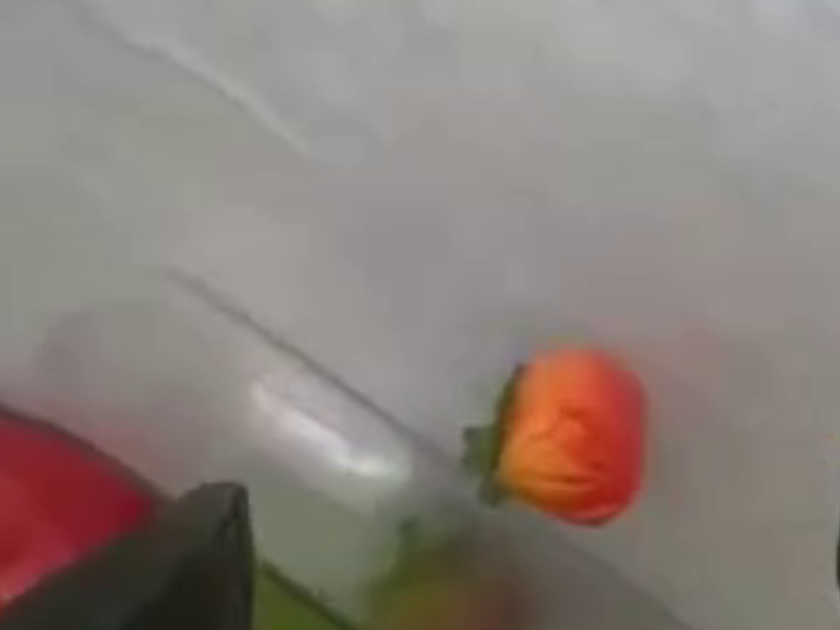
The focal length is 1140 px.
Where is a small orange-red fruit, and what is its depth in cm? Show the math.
Location: (561, 435)
Edge pixels: (547, 513), (568, 349)
Span in pixels = sqrt((568 - 547)^2 + (513 - 349)^2) = 165 px
Physical span: about 3.2 cm
Depth = focal length * physical span / span in pixels = 1140 * 3.2 / 165 = 22.1 cm
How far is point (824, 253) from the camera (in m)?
0.220
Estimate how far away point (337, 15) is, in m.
0.236
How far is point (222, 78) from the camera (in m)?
0.247
